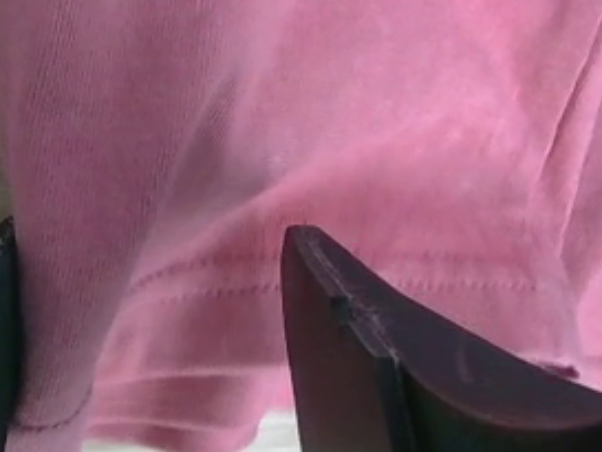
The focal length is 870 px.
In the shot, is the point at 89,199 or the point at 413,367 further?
the point at 89,199

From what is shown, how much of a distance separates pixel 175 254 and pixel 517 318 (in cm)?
7.9

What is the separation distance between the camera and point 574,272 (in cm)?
21.1

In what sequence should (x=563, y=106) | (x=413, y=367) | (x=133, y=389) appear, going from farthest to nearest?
1. (x=563, y=106)
2. (x=133, y=389)
3. (x=413, y=367)

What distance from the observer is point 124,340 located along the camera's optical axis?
15.3 cm

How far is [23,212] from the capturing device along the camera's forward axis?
0.127 meters

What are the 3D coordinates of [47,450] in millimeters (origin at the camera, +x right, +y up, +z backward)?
(-42, -38, -144)

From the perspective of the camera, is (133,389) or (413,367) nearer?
(413,367)

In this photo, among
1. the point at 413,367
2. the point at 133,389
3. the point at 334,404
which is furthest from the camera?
the point at 133,389

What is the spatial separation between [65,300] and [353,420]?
2.11 inches

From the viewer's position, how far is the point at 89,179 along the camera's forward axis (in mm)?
129

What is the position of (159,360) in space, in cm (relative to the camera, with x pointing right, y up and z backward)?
(-2.6, -2.4, -15.7)

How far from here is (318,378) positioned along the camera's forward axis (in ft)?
0.389

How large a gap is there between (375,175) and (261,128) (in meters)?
0.030

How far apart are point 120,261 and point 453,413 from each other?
0.076 m

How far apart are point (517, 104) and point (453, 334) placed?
3.71 inches

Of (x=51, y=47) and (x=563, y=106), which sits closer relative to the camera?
(x=51, y=47)

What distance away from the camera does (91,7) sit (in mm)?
122

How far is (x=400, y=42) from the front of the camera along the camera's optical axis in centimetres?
16.0

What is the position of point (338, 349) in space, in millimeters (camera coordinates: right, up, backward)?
(4, -14, -106)

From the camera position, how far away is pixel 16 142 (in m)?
0.124

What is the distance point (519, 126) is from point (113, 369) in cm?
9.5

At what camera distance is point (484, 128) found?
17.9 cm
